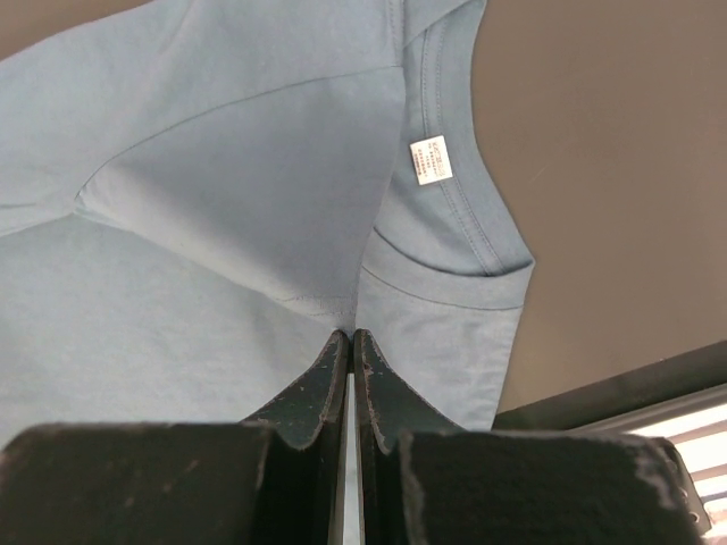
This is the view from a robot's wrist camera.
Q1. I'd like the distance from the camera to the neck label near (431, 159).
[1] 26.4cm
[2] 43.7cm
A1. 1

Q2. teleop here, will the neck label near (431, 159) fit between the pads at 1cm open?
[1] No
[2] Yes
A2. 1

